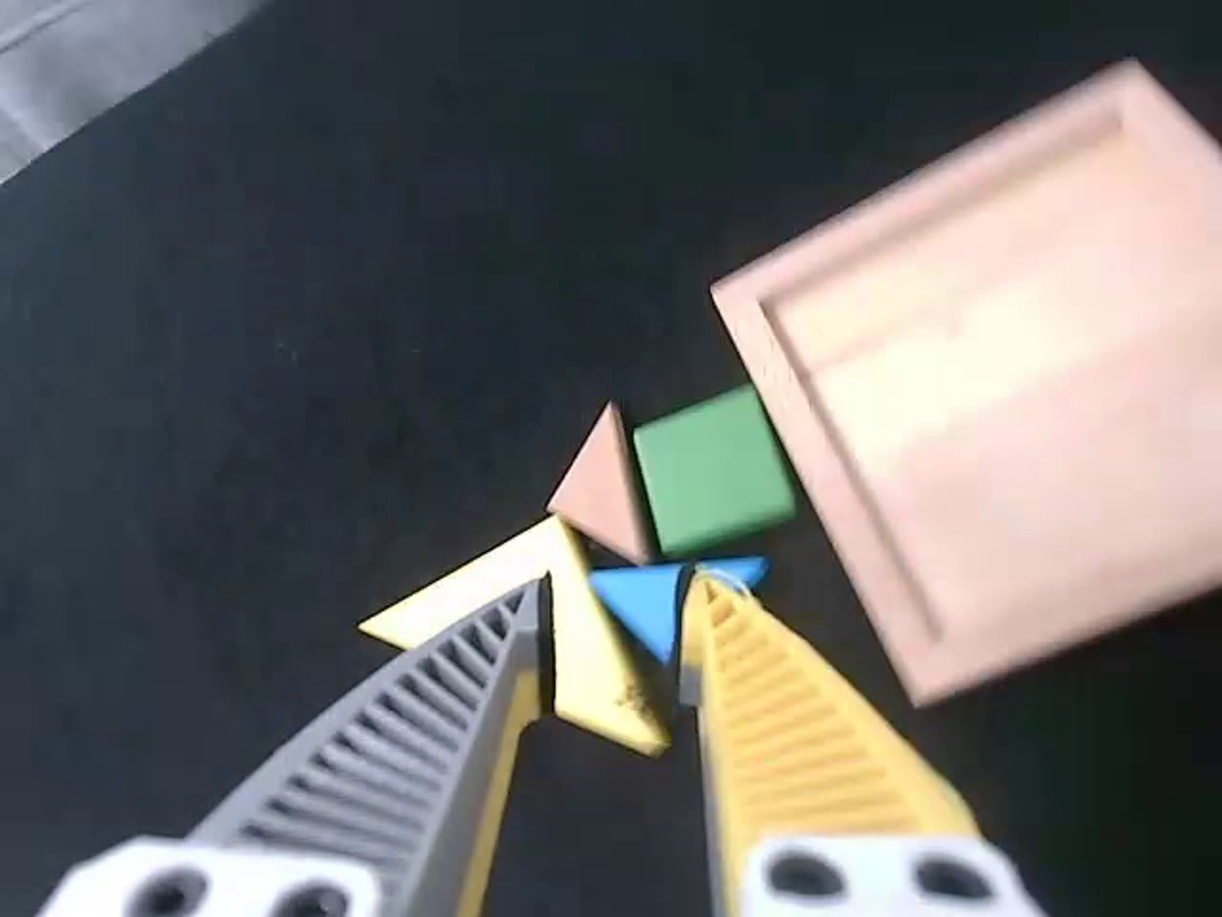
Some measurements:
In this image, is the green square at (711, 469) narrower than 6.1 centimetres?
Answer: Yep
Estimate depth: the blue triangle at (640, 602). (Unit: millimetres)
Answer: The range from the camera to the blue triangle at (640, 602) is 228 millimetres.
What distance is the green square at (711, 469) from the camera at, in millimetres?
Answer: The distance between the lens and the green square at (711, 469) is 230 millimetres.
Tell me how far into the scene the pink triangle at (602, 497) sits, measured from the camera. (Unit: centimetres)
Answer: The pink triangle at (602, 497) has a depth from the camera of 24.3 centimetres.
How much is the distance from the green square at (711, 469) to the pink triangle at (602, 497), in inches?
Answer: distance from the green square at (711, 469) to the pink triangle at (602, 497) is roughly 1.3 inches
